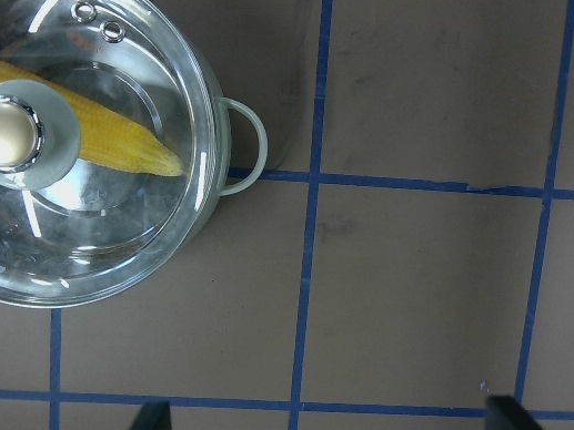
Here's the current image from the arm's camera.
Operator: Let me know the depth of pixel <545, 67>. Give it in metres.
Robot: 0.496 metres
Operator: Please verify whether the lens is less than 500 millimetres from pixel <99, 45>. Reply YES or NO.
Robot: YES
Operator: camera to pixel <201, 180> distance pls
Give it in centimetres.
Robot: 37.1 centimetres
